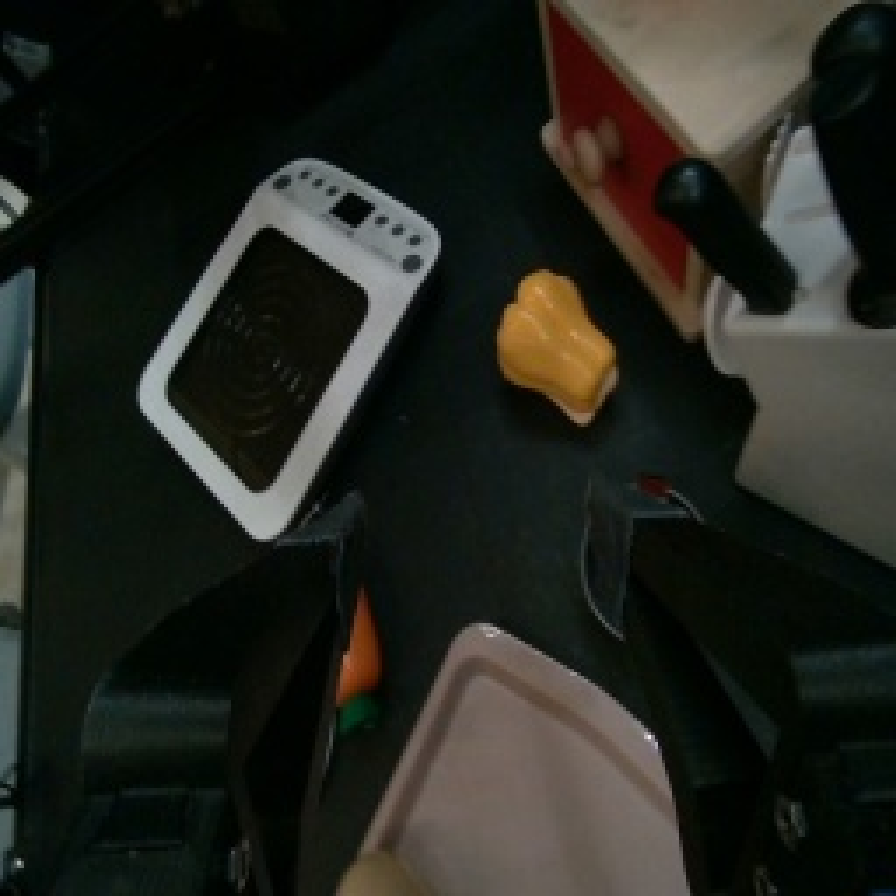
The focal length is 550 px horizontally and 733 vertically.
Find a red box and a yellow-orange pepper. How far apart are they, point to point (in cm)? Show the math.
Red box: at (719, 124), depth: about 20.6 cm
Yellow-orange pepper: at (551, 344), depth: about 28.0 cm
Offset across the image: about 7.3 cm
Depth offset = 28.0 - 20.6 = 7.4 cm
Total distance = sqrt(offset across the image^2 + depth offset^2) = sqrt(7.3^2 + 7.4^2) = 10.4 cm
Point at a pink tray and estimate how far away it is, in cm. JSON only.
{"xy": [526, 754], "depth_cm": 26.7}
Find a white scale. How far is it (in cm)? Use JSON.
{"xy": [292, 334], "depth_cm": 34.7}
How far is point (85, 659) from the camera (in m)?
0.372
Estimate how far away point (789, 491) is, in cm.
24.6
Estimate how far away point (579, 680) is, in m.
0.260
